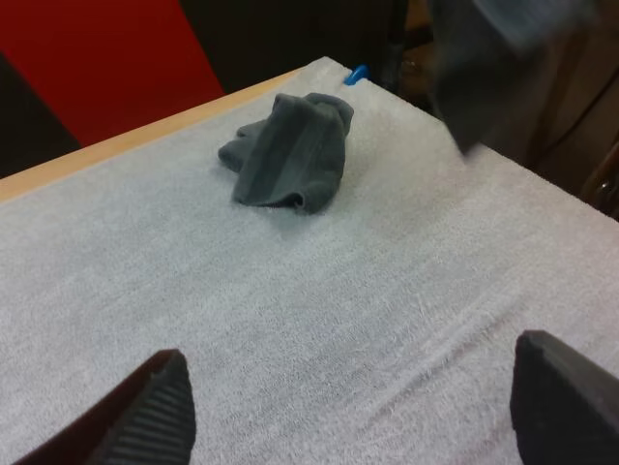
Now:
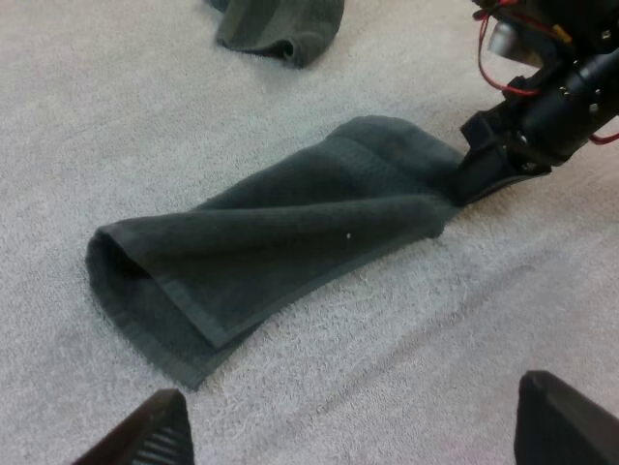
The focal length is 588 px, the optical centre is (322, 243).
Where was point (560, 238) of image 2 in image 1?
hidden
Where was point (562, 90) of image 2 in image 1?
moved
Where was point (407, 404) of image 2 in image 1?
out of view
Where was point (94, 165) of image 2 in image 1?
[129, 329]
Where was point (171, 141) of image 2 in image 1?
[198, 297]
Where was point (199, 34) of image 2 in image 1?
[218, 195]
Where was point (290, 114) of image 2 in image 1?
[306, 258]
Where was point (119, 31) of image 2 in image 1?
[146, 201]
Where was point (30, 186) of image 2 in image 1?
[71, 356]
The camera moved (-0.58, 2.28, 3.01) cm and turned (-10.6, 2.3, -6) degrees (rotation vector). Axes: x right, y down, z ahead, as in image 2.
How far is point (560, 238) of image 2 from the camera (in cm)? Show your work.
Same point in image 1: hidden, so can't triangulate
Depth by eye ≈ 51.6 cm
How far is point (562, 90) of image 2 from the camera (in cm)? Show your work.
Same point in image 1: it moved, so can't triangulate
Depth by eye ≈ 38.9 cm
